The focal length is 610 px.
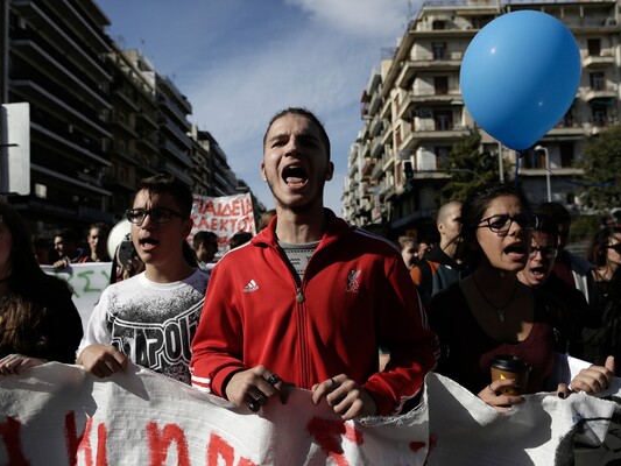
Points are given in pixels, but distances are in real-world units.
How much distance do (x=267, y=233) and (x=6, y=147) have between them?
180 inches

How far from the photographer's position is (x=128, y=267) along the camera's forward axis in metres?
4.26

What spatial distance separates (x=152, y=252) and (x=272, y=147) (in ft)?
2.88

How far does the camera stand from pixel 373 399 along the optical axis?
1777 mm

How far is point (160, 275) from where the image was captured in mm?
2770

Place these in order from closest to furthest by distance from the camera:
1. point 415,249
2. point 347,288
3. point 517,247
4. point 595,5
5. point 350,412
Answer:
point 350,412 → point 347,288 → point 517,247 → point 415,249 → point 595,5

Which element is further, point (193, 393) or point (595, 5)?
point (595, 5)

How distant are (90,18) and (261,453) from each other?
4907 centimetres

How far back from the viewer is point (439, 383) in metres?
1.86

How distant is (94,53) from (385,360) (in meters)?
48.1

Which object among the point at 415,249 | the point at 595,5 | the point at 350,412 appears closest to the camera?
the point at 350,412

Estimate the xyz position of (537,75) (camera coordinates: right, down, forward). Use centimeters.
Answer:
(181, -126, 488)

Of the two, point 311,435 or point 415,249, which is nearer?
point 311,435

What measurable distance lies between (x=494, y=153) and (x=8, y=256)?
41625mm

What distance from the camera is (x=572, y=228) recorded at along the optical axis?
3642 centimetres

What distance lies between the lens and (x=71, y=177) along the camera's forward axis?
41330 millimetres

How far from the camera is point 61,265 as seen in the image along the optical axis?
623 centimetres

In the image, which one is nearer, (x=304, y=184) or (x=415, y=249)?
(x=304, y=184)

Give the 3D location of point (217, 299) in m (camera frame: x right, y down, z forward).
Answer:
(-0.32, 0.23, 2.11)

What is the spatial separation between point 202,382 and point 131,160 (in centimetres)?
5396

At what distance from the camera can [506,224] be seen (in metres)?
2.49

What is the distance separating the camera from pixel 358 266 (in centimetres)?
205

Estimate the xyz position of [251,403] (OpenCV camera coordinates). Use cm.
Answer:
(-17, 49, 176)
